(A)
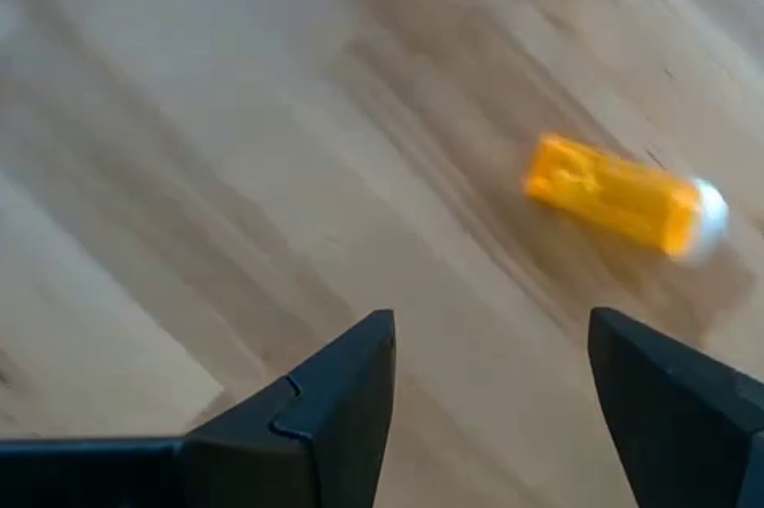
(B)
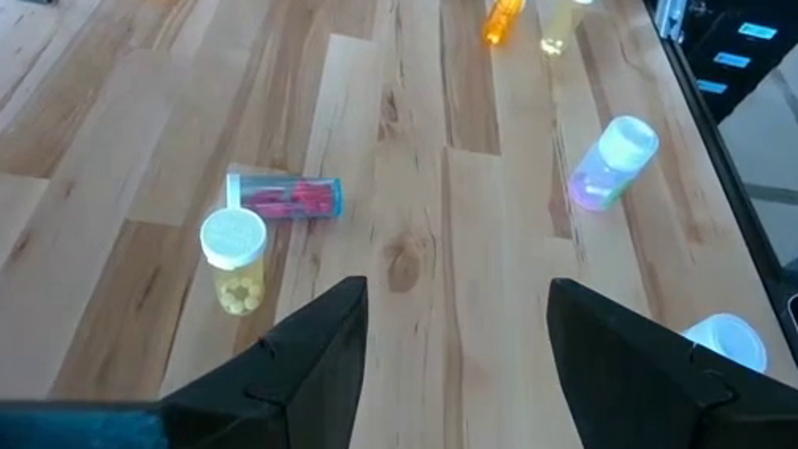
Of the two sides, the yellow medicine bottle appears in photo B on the left.
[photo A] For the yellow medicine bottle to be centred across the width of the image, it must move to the left.
